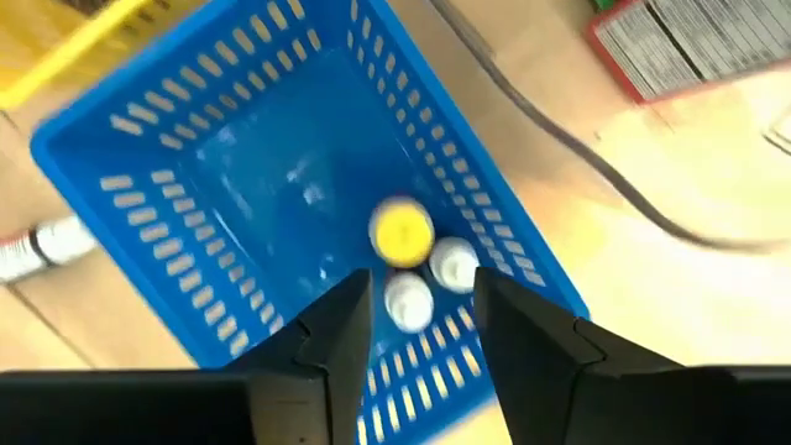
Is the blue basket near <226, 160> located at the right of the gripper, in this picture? nope
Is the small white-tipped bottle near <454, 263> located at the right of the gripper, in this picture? yep
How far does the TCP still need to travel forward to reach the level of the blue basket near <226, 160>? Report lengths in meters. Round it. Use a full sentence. The blue basket near <226, 160> lies ahead of the gripper tips, along the gripper axis, by 0.08 meters.
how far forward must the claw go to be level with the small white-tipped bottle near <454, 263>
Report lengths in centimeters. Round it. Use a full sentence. To be level with the small white-tipped bottle near <454, 263>, the gripper must still advance 3 centimeters.
